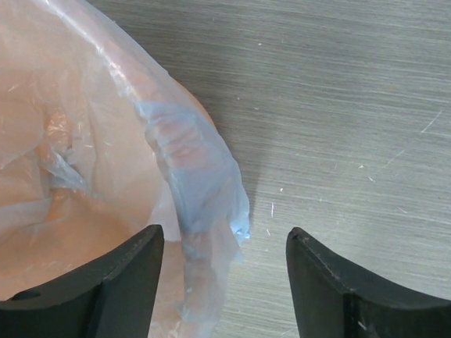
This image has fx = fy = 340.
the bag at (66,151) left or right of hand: Left.
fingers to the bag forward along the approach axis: 5.9 inches.
